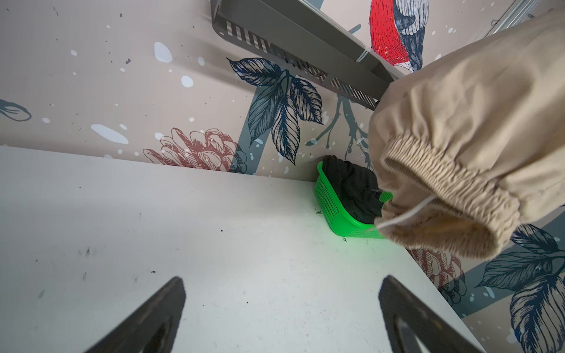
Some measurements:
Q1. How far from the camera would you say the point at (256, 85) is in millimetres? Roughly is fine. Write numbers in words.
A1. Four hundred eighty-eight millimetres.

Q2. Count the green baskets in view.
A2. One green basket

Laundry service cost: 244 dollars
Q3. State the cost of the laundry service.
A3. The laundry service costs 244 dollars.

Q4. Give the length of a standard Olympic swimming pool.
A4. A standard Olympic swimming pool is 50 meters long.

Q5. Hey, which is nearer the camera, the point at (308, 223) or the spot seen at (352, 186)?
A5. The point at (308, 223).

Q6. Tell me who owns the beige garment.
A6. Can't tell from the photo.

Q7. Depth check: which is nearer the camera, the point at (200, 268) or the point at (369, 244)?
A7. The point at (200, 268).

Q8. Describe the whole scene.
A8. A beige garment with a gathered elastic band hangs over a white surface, near a green basket holding dark fabric. Behind them is a wall decorated with leaves, flowers and a red bird-like shape. Two dark, blurry gripper fingers show at the bottom edge.

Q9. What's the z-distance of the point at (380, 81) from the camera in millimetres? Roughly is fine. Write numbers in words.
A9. Three hundred ninety-one millimetres.

